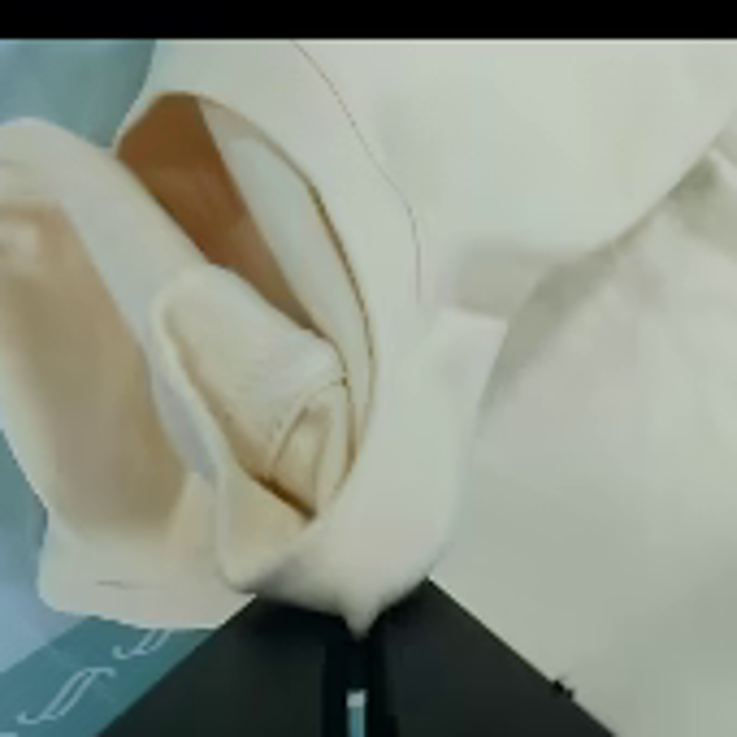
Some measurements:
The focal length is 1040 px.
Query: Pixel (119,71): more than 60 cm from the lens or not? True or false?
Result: false
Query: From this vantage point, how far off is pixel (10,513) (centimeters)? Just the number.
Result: 31
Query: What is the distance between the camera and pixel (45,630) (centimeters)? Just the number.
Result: 32
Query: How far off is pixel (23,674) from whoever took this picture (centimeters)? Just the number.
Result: 32
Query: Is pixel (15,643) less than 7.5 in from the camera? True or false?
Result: false
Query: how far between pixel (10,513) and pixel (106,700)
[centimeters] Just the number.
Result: 7
